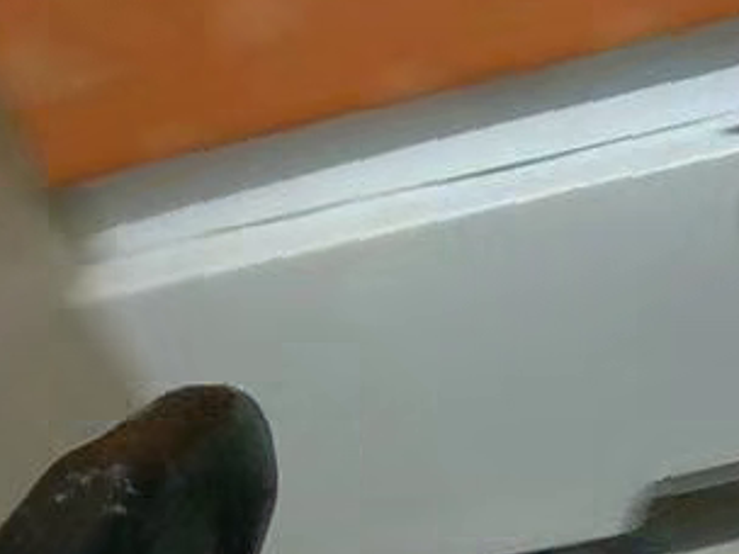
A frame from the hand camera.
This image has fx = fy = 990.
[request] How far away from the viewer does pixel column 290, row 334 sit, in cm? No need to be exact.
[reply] 30 centimeters
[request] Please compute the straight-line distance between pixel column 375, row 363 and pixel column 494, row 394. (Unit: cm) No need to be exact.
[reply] 4 centimeters
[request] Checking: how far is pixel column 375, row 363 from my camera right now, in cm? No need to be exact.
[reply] 31 centimeters
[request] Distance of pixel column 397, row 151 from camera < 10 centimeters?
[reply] No
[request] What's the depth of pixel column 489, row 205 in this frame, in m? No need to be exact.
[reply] 0.28 meters
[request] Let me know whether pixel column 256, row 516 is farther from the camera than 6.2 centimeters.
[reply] Yes
